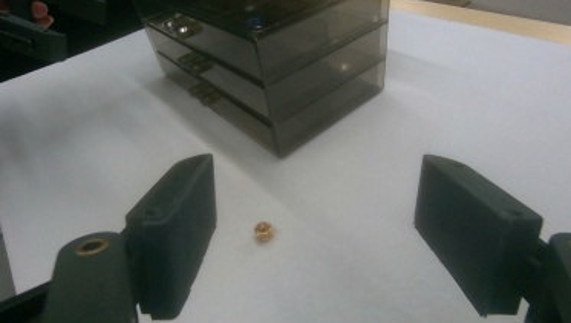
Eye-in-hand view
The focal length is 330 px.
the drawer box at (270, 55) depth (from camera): 215 mm
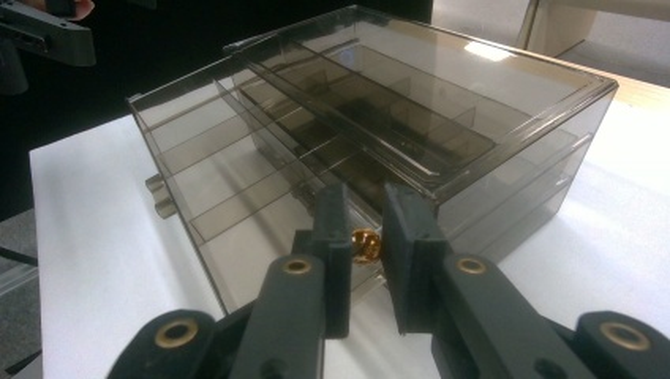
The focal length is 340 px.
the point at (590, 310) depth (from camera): 195 mm
